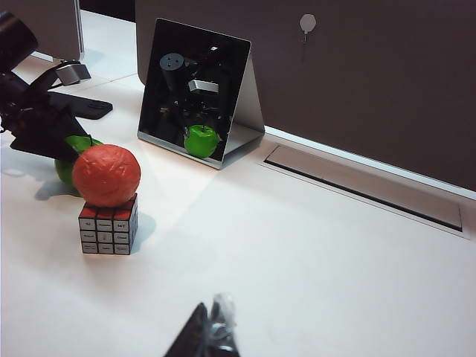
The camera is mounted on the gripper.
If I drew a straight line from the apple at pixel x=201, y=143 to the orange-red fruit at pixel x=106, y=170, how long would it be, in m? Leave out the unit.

0.270

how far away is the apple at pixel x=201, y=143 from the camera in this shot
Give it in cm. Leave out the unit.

63.1

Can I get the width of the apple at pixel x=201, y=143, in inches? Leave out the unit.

2.2

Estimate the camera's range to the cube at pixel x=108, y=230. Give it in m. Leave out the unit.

0.405

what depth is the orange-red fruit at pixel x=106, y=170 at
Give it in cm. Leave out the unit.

37.8

